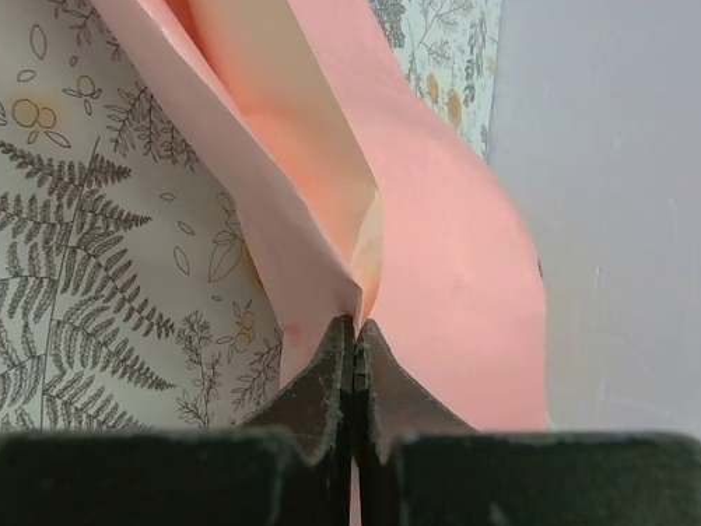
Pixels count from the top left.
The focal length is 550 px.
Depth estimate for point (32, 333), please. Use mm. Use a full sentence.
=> The picture puts point (32, 333) at a depth of 177 mm.
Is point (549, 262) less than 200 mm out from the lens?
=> No
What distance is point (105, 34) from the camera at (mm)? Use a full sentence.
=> The distance from the camera to point (105, 34) is 199 mm.
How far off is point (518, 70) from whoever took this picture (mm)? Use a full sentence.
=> The distance between the lens and point (518, 70) is 514 mm.
